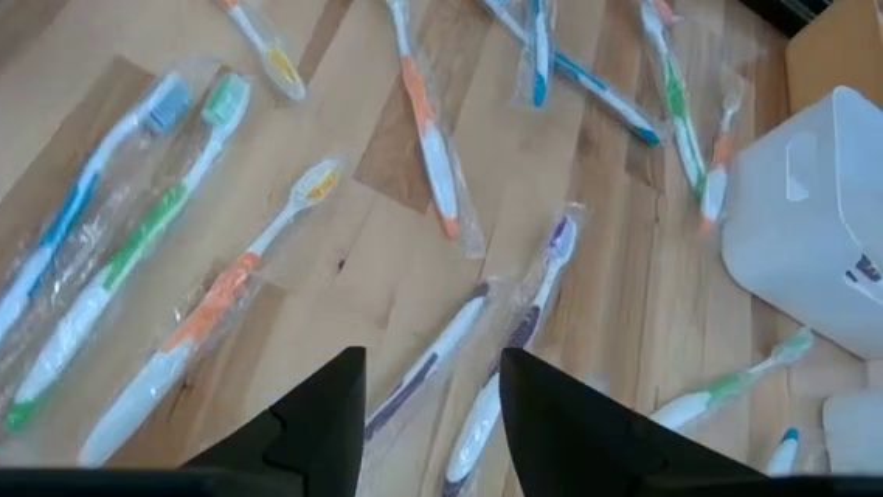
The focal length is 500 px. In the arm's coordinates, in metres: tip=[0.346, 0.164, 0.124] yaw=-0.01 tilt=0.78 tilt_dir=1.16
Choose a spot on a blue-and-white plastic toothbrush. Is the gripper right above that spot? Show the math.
Blue-and-white plastic toothbrush: at (157, 114)
Where the gripper would land: (301, 418)
Offset right in the image: about -0.080 m
Offset up in the image: about 0.135 m
Image right, in the arm's axes = (cos(yaw), sin(yaw)) = (cos(-0.01), sin(-0.01)) = (1.000, -0.010)
Image up, in the arm's axes = (-sin(yaw), cos(yaw)) = (0.010, 1.000)
Move = offset right * image right + offset up * image up = -0.080 * (1.000, -0.010) + 0.135 * (0.010, 1.000) = (-0.079, 0.136) m
New position = tip + move = (0.346, 0.164) + (-0.079, 0.136) = (0.267, 0.300) m
Distance to move = sqrt((-0.079)^2 + 0.136^2) = 0.157 m
Lined up (within 0.02 m)? 0.157 >= 0.02, so no
